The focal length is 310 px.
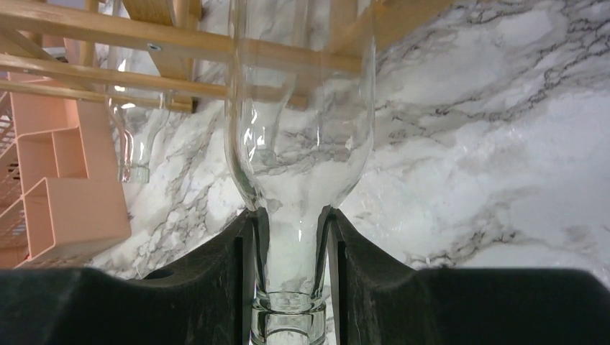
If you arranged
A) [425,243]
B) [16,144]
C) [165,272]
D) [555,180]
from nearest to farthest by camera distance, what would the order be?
[165,272]
[555,180]
[425,243]
[16,144]

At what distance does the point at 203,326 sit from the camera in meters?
0.063

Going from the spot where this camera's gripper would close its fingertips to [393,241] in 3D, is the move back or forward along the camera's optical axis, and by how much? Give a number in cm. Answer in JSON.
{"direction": "forward", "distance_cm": 10.1}

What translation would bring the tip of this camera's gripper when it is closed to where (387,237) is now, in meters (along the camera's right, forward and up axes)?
(0.071, 0.104, -0.032)

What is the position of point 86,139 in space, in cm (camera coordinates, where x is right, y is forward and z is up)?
(-29.8, 41.9, 4.7)

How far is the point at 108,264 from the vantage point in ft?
1.462

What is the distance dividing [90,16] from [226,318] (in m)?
0.158

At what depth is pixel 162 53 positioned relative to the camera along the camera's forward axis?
0.558 feet

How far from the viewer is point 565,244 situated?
19.7cm

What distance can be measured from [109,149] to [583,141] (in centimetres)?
51.8

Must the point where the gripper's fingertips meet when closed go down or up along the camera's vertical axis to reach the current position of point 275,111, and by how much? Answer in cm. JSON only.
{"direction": "up", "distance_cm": 4.7}

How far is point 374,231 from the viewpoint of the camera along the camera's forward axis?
25.8 centimetres

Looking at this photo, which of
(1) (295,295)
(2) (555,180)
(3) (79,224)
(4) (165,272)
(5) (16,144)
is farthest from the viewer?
(5) (16,144)

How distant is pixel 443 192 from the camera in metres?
0.234

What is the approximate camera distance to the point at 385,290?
0.043 meters

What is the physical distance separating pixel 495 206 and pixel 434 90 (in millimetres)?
96

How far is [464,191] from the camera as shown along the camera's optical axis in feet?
0.745

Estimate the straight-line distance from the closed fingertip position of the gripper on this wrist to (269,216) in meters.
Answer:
0.017

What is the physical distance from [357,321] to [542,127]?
0.212 metres

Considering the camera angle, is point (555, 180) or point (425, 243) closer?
point (555, 180)

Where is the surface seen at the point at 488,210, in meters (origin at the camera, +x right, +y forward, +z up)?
(0.129, 0.219, -0.025)

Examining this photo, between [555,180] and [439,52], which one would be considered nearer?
[555,180]

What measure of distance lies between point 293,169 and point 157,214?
321 millimetres

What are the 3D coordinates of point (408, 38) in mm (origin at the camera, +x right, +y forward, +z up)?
(83, 251, 110)

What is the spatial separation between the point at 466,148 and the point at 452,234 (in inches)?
2.54

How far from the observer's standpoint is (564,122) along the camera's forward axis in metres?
0.200
